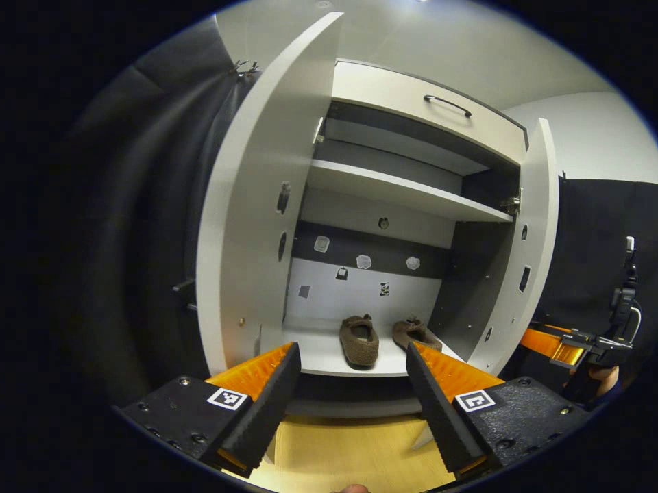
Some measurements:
- Which is nearer to us in this shot, the bottom shelf located at (322, 352) or the shoe cabinet located at (411, 109)? Reply in plain English.
- The bottom shelf located at (322, 352) and the shoe cabinet located at (411, 109) differ in depth, and the closer of them is the shoe cabinet.
- The spot at pixel (383, 175) — depth? Reply in plain English.
- The spot at pixel (383, 175) sits 37.0 centimetres from the camera.
- Distance between the spot at pixel (296, 286) and the spot at pixel (232, 133) please
Reply in plain English.
- As the crow flies, the spot at pixel (296, 286) to the spot at pixel (232, 133) is 58.9 centimetres.
- What's the depth to the spot at pixel (388, 264)? Reply in plain English.
- The photo places the spot at pixel (388, 264) at a depth of 65.2 centimetres.
- Relative to the spot at pixel (350, 409), how far back does the spot at pixel (296, 286) sit? Reply in plain English.
- The additional distance from the camera to the spot at pixel (296, 286), beyond the spot at pixel (350, 409), is 21.6 centimetres.
- which one is more distant the spot at pixel (532, 255) or the spot at pixel (361, 160)
Reply in plain English.
- Of the two, the spot at pixel (532, 255) and the spot at pixel (361, 160), the farther is the spot at pixel (361, 160).
